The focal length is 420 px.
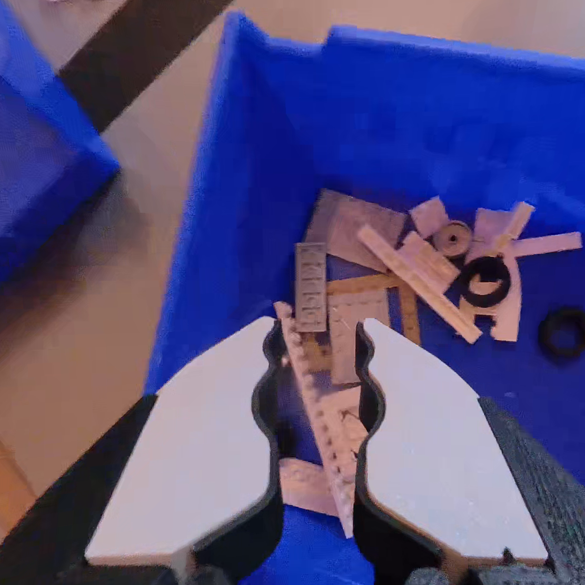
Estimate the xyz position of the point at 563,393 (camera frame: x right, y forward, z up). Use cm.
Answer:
(13.9, 20.0, -5.3)

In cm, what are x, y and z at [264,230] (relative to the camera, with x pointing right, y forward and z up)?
(-1.1, 19.8, 2.5)

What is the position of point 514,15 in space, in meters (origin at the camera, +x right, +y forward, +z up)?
(0.113, 0.227, 0.135)

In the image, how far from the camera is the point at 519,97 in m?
0.138

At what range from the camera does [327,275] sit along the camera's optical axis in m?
0.237

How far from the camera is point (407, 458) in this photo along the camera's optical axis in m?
0.074

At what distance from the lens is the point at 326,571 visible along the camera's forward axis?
18.4cm

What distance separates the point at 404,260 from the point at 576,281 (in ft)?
0.281

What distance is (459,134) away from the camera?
0.166 m

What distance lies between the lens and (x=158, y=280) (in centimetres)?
26.9

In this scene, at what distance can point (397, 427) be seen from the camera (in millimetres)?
81

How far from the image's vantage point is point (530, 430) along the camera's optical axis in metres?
0.202

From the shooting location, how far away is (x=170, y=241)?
26.9 centimetres
